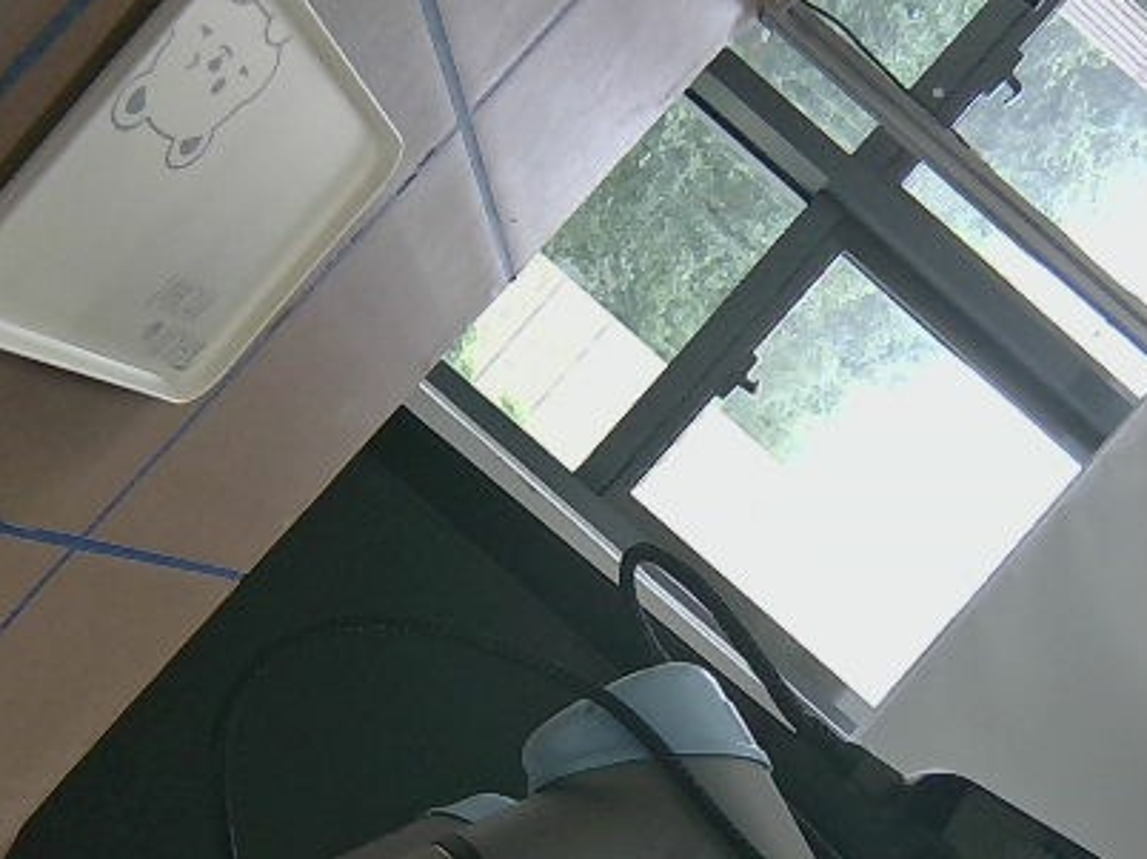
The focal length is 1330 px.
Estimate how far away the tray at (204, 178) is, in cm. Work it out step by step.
Actual size ≈ 22.3 cm
Opposite edges: (47, 360), (327, 33)
Size in pixels = √((327 - 47)² + (360 - 33)²) = 430 px
Depth = focal length · actual size / size in pixels = 1330 · 22.3 / 430 = 69.0 cm
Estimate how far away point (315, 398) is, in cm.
109.9
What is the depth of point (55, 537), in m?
0.877
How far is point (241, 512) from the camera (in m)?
1.152
